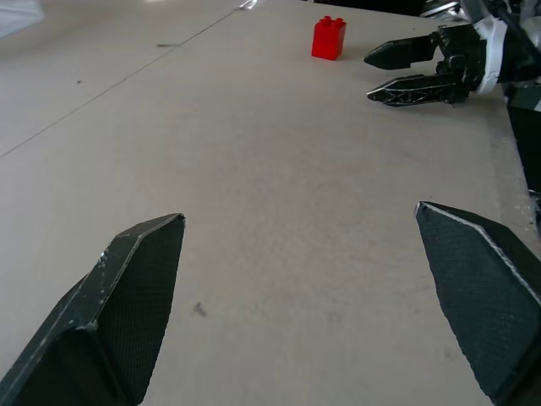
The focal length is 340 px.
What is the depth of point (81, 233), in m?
0.22
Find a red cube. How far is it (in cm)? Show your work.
Position in the image: (330, 30)
Opposite edges: (313, 35), (343, 40)
Apparent size = √((343 − 313)² + (40 − 35)²) = 30 px
Real size ≈ 3.8 cm
Distance from the camera = focal length × real size / apparent size = 340 × 3.8 / 30 = 43.1 cm
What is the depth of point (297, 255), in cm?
20.5
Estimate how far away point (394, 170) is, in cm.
26.4
